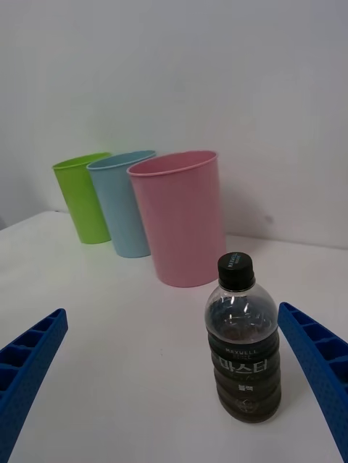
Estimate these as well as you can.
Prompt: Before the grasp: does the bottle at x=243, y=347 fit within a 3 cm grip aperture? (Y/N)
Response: N

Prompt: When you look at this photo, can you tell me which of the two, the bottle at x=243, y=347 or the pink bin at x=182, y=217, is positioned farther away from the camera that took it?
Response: pink bin

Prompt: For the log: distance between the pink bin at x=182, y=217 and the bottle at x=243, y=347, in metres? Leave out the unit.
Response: 0.261

